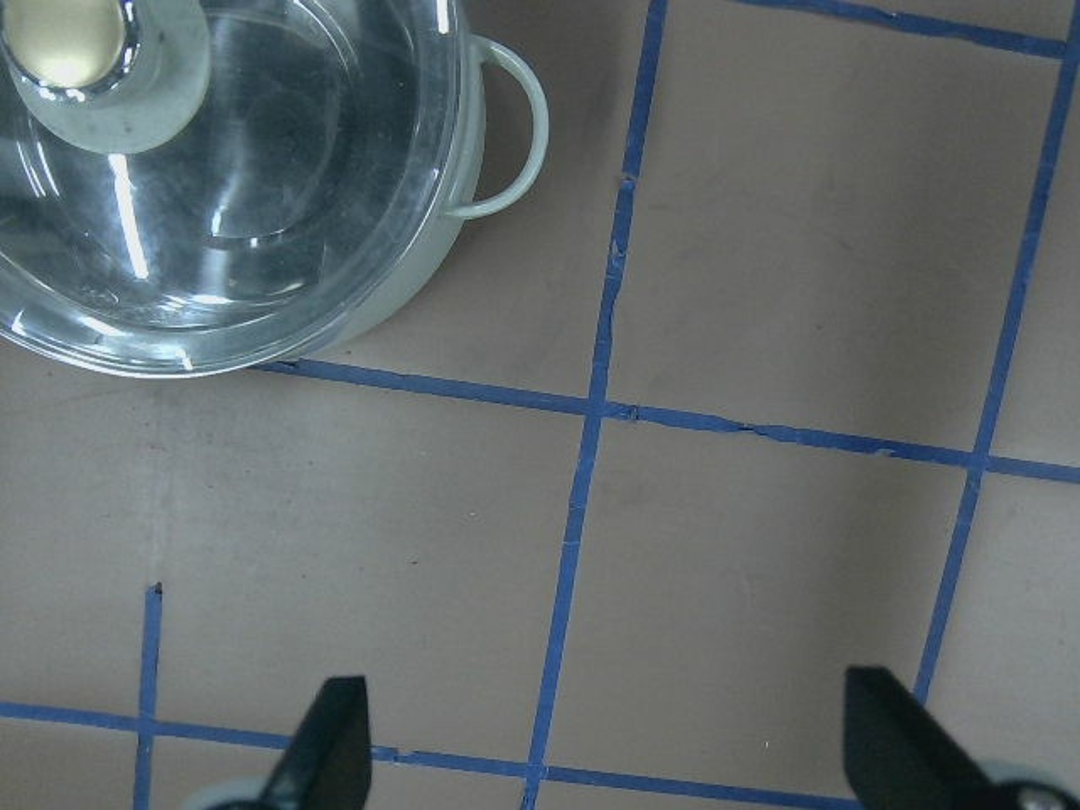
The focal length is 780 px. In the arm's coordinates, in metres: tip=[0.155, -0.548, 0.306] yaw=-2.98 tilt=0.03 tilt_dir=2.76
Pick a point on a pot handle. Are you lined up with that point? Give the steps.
Pot handle: pixel (493, 51)
Spot straight below the gripper: (553, 448)
Gap right in the picture ≈ -0.026 m
Gap up in the picture ≈ 0.184 m
Picture right, in the arm's axes = (cos(yaw), sin(yaw)) = (cos(-2.98), sin(-2.98)) = (-0.987, -0.161)
Picture up, in the arm's axes = (-sin(yaw), cos(yaw)) = (0.161, -0.987)
Move = gap right × picture right + gap up × picture up = -0.026 × (-0.987, -0.161) + 0.184 × (0.161, -0.987) = (0.055, -0.177) m
Goal = tip + move = (0.155, -0.548) + (0.055, -0.177) = (0.210, -0.725) m
Distance to move = √(0.055² + (-0.177)²) = 0.185 m
Lined up (within 0.02 m)? 0.185 ≥ 0.02, so no
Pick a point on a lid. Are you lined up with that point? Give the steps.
Lid: pixel (205, 252)
Spot straight below the gripper: (553, 448)
Gap right in the picture ≈ -0.164 m
Gap up in the picture ≈ 0.109 m
Picture right, in the arm's axes = (cos(yaw), sin(yaw)) = (cos(-2.98), sin(-2.98)) = (-0.987, -0.161)
Picture up, in the arm's axes = (-sin(yaw), cos(yaw)) = (0.161, -0.987)
Move = gap right × picture right + gap up × picture up = -0.164 × (-0.987, -0.161) + 0.109 × (0.161, -0.987) = (0.179, -0.081) m
Goal = tip + move = (0.155, -0.548) + (0.179, -0.081) = (0.334, -0.629) m
Distance to move = √(0.179² + (-0.081)²) = 0.196 m
Lined up (within 0.02 m)? 0.196 ≥ 0.02, so no
